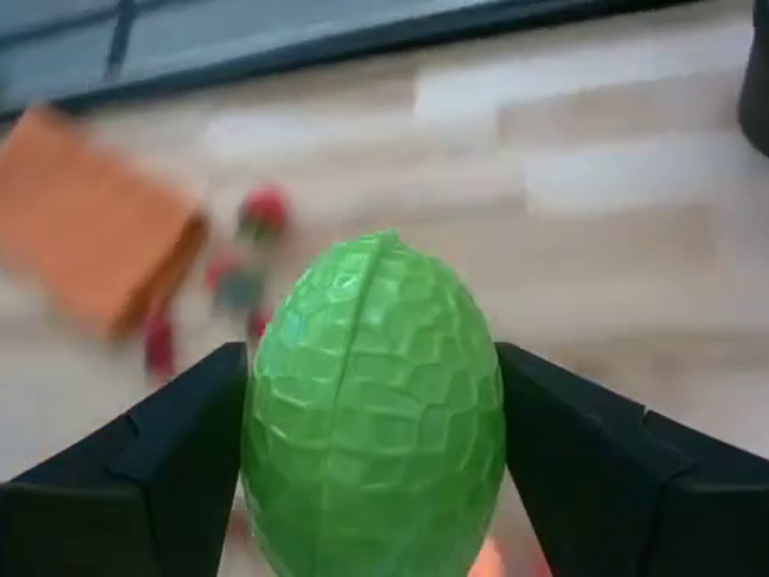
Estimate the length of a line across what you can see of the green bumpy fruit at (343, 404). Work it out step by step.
Physical span ≈ 4.3 cm
Edges: (247, 404), (501, 404)
Span in the image = 501 - 247 = 254 px
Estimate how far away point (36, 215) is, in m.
0.460
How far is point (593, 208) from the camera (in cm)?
32.9
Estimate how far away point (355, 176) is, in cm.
38.9
